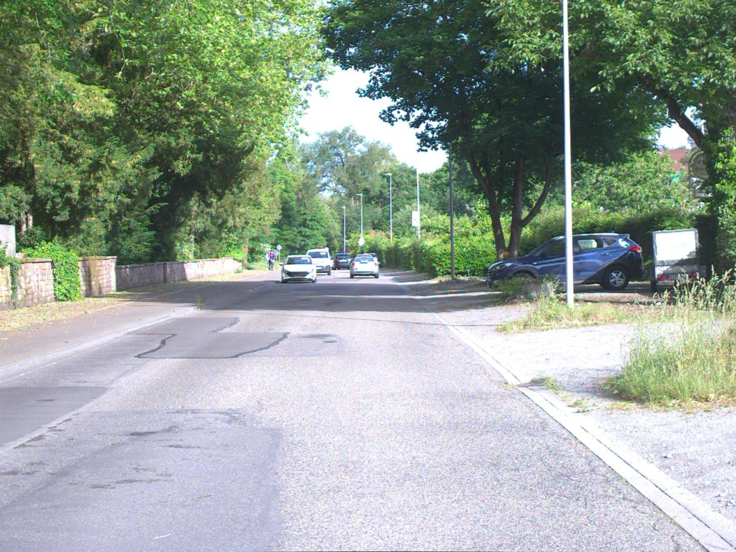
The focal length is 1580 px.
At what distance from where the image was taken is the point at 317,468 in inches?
431

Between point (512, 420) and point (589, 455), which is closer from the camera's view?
point (589, 455)

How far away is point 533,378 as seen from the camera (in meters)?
18.5

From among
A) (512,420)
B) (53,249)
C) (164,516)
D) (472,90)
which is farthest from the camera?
(472,90)

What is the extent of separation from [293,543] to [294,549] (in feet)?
0.26

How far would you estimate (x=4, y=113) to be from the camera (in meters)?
38.0

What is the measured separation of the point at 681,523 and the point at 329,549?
202cm

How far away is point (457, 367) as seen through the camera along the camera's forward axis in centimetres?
1985

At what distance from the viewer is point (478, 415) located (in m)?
14.3

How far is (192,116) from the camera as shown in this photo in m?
67.3

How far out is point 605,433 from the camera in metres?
13.0

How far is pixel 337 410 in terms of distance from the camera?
581 inches

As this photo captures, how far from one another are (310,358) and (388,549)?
45.0 feet

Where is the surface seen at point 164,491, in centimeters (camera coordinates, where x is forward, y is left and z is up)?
(963, 124, -131)

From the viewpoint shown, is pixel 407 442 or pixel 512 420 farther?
pixel 512 420

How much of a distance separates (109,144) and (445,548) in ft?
142

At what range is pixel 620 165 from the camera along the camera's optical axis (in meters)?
65.5

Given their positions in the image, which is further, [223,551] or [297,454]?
[297,454]

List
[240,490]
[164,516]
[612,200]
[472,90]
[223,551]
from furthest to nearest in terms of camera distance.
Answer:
1. [612,200]
2. [472,90]
3. [240,490]
4. [164,516]
5. [223,551]

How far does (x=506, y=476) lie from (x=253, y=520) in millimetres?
2325

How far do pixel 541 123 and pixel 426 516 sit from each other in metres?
44.8

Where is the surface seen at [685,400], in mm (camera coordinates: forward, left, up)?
(14095, -2844, -1111)

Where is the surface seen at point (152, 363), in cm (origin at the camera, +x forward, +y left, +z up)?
(2070, 283, -114)
